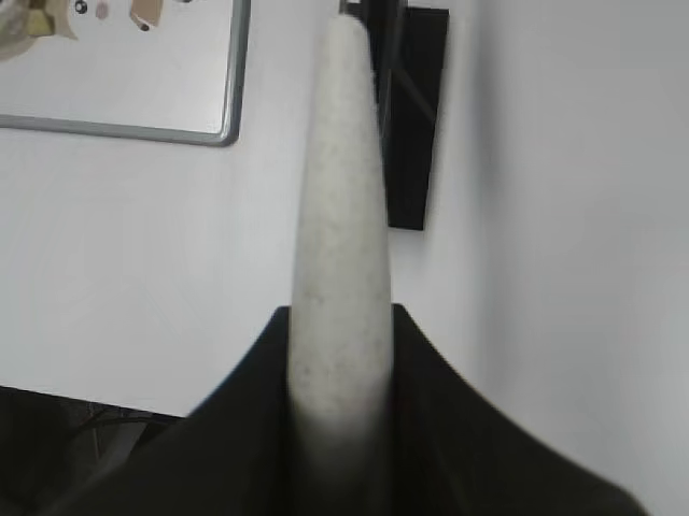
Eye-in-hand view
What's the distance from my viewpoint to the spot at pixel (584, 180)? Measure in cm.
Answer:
About 37.3 centimetres from the camera.
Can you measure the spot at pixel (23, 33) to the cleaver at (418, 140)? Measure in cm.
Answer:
The distance is about 31.7 centimetres.
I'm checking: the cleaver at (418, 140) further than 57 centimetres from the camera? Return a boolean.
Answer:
False
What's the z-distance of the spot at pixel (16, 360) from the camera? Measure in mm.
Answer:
Roughly 416 millimetres from the viewpoint.
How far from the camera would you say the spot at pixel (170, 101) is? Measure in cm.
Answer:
Its depth is about 40.0 centimetres.
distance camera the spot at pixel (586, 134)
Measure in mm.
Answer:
About 372 millimetres from the camera.
